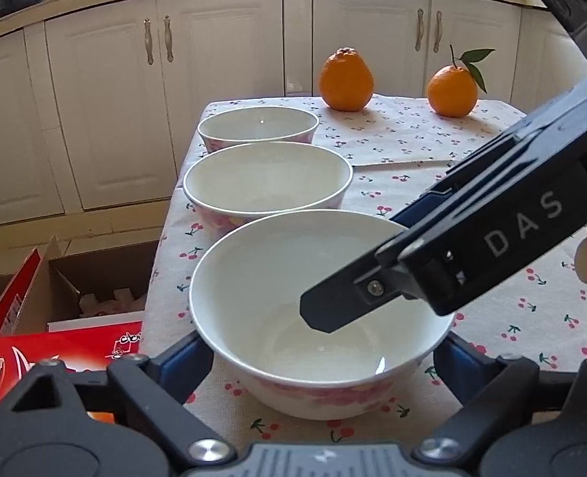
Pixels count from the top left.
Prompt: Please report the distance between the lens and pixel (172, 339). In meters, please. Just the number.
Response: 0.208

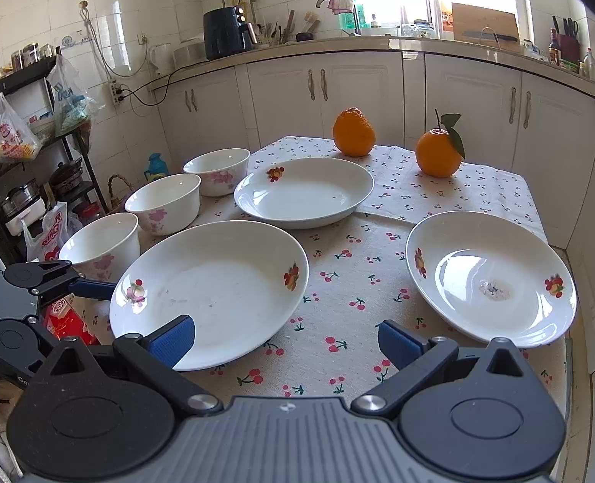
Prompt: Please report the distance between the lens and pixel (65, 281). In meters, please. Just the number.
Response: 0.195

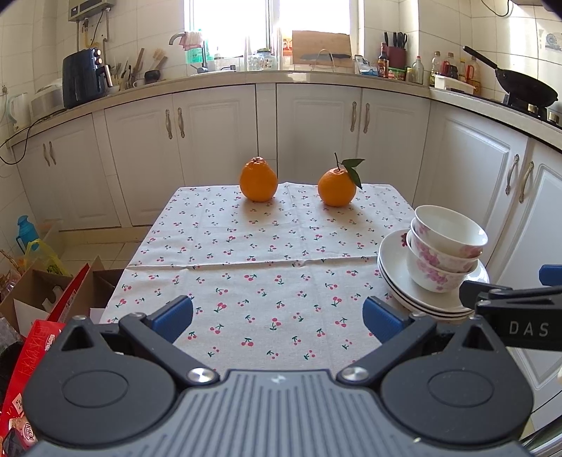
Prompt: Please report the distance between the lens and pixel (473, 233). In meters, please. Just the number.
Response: 0.293

